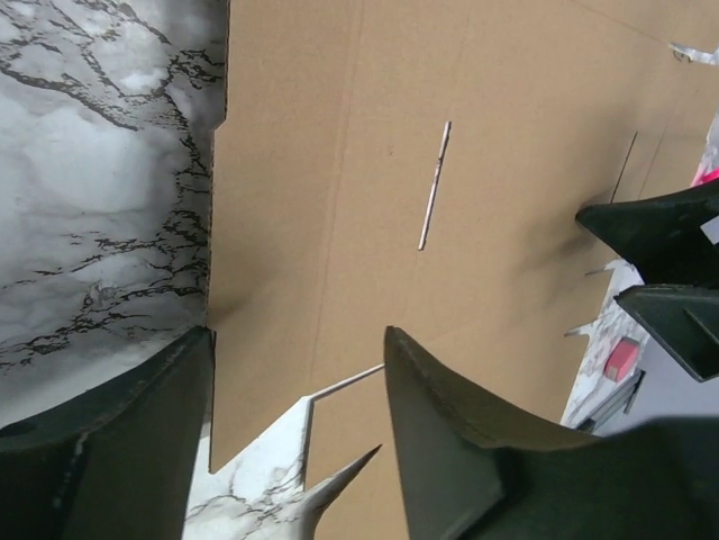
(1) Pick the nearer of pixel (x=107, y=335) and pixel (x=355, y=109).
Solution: Pixel (x=107, y=335)
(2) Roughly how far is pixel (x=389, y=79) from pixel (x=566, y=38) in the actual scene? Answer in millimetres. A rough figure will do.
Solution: 140 millimetres
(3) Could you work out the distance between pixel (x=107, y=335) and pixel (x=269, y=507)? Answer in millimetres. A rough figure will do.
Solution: 137 millimetres
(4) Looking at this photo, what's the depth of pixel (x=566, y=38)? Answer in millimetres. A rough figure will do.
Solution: 263 millimetres
